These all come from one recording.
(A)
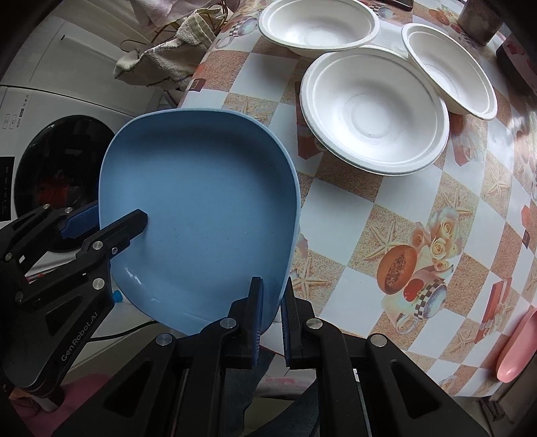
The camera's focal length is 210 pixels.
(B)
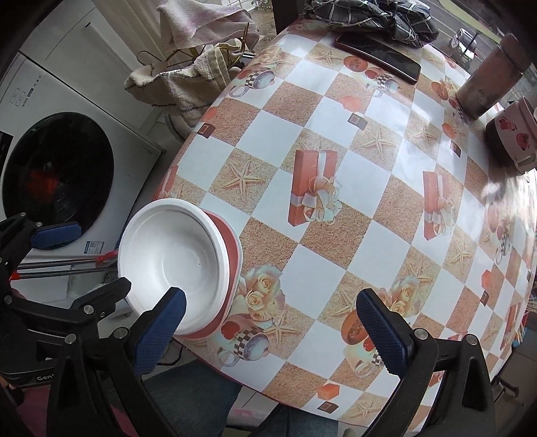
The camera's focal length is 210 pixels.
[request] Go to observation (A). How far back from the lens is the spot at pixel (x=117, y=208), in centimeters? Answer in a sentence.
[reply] The camera depth at the spot at pixel (x=117, y=208) is 14.3 cm.
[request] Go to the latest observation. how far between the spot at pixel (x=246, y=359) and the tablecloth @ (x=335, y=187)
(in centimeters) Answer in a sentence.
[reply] A string stretched from the spot at pixel (x=246, y=359) to the tablecloth @ (x=335, y=187) would measure 22.2 cm.
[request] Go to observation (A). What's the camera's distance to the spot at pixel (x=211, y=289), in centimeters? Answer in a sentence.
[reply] The range from the camera to the spot at pixel (x=211, y=289) is 15.6 cm.
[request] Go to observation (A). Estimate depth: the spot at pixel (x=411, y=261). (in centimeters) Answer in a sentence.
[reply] The spot at pixel (x=411, y=261) appears at a camera distance of 17.4 cm.
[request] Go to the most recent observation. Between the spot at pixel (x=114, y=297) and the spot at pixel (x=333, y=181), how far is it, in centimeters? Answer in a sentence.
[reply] The spot at pixel (x=114, y=297) lies at a distance from the spot at pixel (x=333, y=181) of about 22.8 cm.
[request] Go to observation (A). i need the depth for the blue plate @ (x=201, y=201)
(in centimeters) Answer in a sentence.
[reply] From the lens, the blue plate @ (x=201, y=201) is about 14.5 cm away.
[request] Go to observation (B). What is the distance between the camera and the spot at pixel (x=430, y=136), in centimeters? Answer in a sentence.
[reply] Relative to the camera, the spot at pixel (x=430, y=136) sits at a depth of 20.4 cm.
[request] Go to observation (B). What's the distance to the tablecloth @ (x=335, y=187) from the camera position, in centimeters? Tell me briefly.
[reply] The tablecloth @ (x=335, y=187) is at a depth of 21.6 cm.
